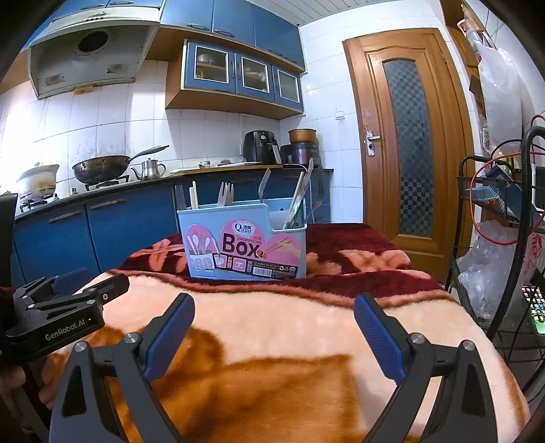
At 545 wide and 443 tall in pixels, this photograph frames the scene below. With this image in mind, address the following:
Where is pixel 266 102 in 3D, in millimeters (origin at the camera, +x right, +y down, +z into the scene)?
(-49, -977, 1302)

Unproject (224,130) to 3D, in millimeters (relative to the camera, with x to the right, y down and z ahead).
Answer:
(-372, -814, 1425)

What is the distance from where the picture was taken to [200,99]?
3.520 feet

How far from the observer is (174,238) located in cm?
53.7

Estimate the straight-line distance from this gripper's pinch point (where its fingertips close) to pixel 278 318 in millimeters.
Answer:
88

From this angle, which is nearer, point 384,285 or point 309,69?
point 384,285

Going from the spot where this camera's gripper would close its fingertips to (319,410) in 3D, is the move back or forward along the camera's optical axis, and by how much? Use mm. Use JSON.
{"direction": "back", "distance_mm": 32}

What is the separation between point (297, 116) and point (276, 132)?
0.846ft

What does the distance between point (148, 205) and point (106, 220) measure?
187 millimetres

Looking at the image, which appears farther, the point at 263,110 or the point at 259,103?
the point at 263,110

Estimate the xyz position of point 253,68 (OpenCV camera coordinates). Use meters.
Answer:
(-0.145, -1.219, 1.148)

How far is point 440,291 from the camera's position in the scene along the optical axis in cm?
19.6

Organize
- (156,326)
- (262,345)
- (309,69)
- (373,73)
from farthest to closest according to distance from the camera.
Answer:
(309,69), (373,73), (262,345), (156,326)

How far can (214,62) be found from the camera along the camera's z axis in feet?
3.108

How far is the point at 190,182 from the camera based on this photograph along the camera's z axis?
83.0cm

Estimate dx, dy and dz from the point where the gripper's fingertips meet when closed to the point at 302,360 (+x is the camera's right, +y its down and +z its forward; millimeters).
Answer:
(23, 63, 16)

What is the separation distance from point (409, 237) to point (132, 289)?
4.978 ft

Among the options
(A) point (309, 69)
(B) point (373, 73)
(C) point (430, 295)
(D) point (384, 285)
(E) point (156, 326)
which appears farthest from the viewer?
(A) point (309, 69)

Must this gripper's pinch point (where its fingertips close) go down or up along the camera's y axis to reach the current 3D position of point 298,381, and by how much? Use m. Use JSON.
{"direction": "down", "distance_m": 0.068}

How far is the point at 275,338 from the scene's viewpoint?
17.4 centimetres

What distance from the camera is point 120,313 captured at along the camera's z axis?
0.204 metres

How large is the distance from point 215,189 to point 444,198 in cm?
138.8

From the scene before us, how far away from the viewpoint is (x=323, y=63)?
1304 millimetres

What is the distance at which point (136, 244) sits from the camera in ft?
2.293

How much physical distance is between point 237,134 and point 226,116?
0.177m

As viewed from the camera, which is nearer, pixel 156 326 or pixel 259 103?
pixel 156 326

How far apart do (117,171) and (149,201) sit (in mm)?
291
